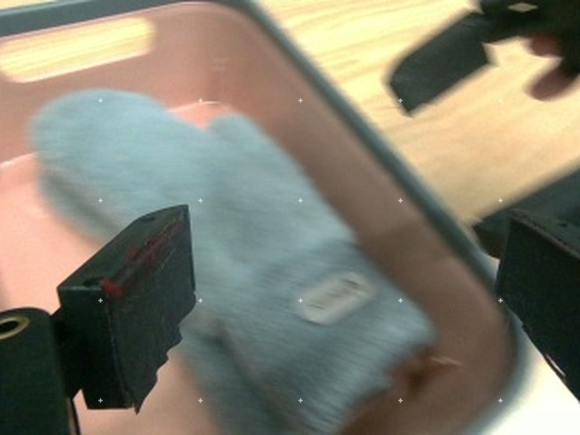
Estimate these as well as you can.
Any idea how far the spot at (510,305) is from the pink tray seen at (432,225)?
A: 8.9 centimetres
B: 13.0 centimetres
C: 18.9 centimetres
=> A
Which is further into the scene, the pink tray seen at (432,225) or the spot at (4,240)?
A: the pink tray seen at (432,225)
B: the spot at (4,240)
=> B
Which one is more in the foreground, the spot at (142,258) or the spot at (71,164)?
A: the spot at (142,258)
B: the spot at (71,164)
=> A
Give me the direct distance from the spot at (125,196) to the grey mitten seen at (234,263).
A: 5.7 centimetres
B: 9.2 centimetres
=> A
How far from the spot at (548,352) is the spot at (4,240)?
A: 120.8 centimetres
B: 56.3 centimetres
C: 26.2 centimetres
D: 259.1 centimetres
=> C
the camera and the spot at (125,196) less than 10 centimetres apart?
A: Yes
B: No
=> B
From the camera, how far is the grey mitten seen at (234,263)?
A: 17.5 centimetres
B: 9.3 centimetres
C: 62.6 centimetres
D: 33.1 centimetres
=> A
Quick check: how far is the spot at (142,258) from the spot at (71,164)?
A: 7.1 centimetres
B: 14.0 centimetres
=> B
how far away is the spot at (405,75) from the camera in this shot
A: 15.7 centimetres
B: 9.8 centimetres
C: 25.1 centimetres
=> A
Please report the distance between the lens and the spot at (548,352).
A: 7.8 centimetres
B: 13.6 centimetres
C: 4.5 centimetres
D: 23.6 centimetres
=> A
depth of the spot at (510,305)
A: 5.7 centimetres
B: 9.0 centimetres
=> B
